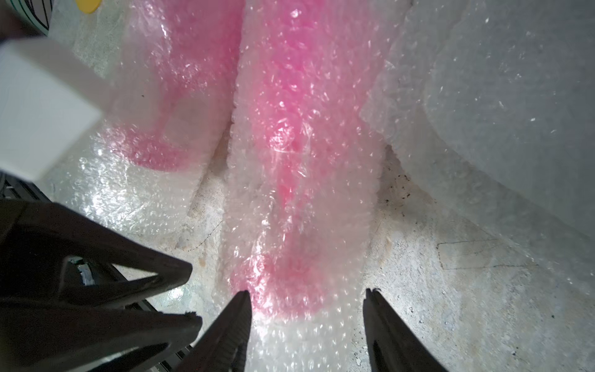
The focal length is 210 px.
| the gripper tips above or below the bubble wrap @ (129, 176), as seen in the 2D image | Below. |
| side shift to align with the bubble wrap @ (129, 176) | Left 149mm. |
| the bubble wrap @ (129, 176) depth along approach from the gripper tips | 99mm. |
